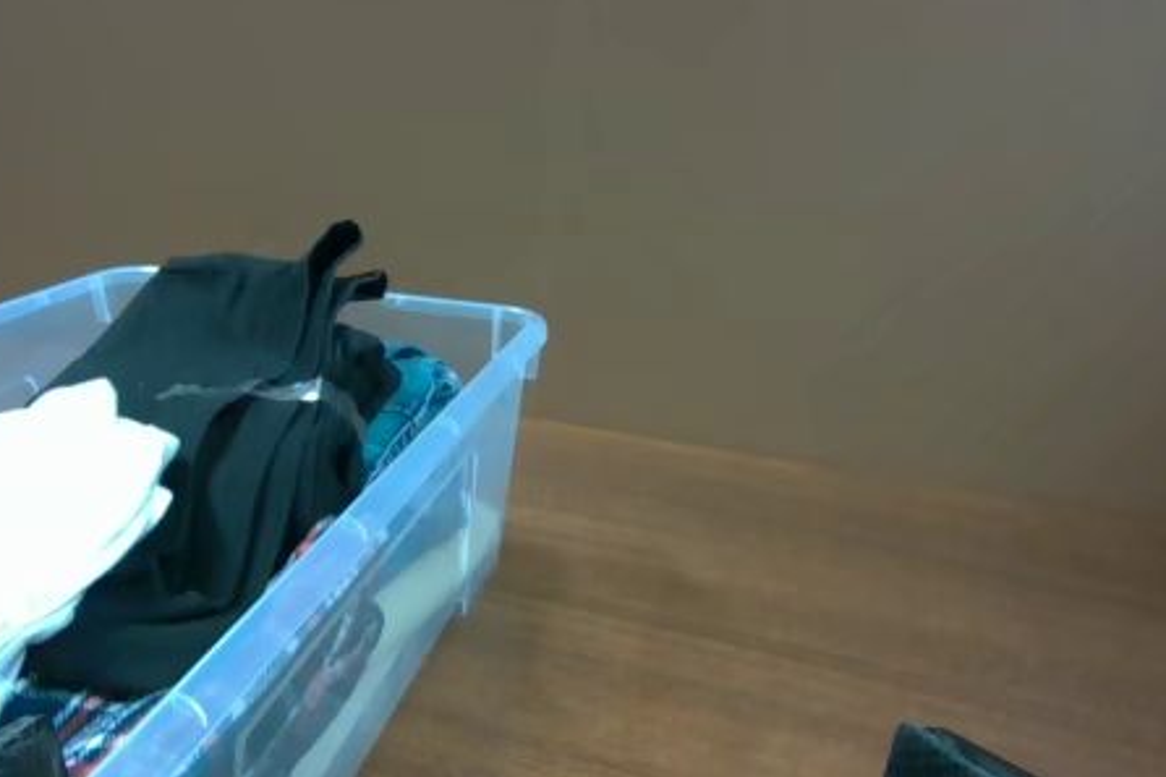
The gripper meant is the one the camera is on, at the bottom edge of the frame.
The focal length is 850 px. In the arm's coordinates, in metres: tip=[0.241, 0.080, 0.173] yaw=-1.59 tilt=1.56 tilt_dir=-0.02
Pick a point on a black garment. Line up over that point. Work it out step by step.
Black garment: at (233, 432)
Spot straight below the gripper: below the image
Gap right in the image: about -0.099 m
Gap up in the image: about 0.223 m
Image right, in the arm's axes = (cos(yaw), sin(yaw)) = (cos(-1.59), sin(-1.59)) = (-0.019, -1.000)
Image up, in the arm's axes = (-sin(yaw), cos(yaw)) = (1.000, -0.019)
Move = gap right * image right + gap up * image up = -0.099 * (-0.019, -1.000) + 0.223 * (1.000, -0.019) = (0.225, 0.095) m
New position = tip + move = (0.241, 0.080) + (0.225, 0.095) = (0.466, 0.175) m
Length of the move = sqrt(0.225^2 + 0.095^2) = 0.244 m
Lined up before moving (within 0.02 m)? 0.244 >= 0.02, so no
